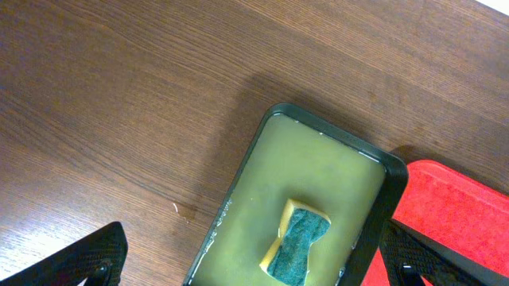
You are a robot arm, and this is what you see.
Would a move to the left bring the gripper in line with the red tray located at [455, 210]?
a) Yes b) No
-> b)
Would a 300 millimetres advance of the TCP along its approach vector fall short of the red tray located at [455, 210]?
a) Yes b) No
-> b)
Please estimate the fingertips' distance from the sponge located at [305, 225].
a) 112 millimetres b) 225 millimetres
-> b)
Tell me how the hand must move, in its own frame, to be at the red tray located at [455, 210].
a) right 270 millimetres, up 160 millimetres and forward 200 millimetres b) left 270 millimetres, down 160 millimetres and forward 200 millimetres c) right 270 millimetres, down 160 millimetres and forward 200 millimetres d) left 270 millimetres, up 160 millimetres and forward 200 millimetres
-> c)
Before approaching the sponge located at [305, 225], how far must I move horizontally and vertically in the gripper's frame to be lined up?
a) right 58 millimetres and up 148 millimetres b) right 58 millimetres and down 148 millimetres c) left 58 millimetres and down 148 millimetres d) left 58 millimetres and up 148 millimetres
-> b)
